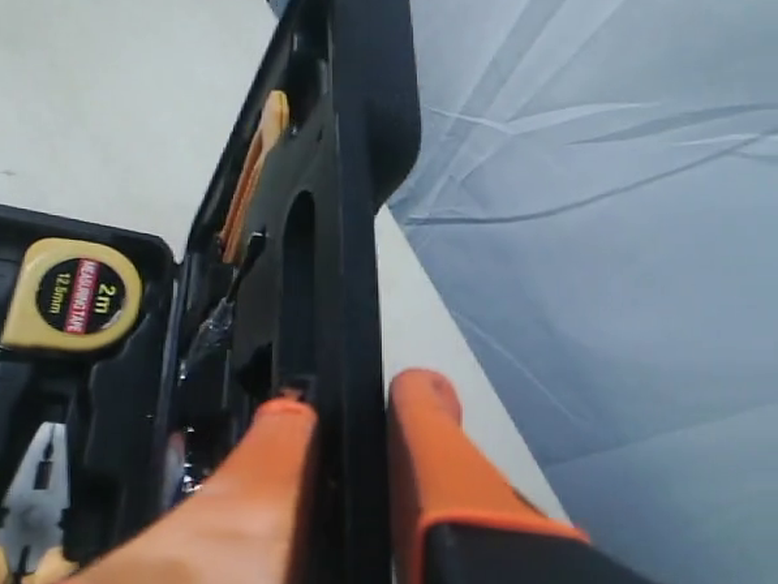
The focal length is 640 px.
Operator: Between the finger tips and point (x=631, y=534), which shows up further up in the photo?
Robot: The finger tips are further up in the photo.
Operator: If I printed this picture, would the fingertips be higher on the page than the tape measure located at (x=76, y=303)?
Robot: No.
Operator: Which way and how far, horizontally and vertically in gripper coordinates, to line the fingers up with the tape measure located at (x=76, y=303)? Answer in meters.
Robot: Go 0.132 m left and 0.058 m down.
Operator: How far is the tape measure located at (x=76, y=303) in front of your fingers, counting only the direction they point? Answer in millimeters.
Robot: Roughly 180 mm ahead of the tips.
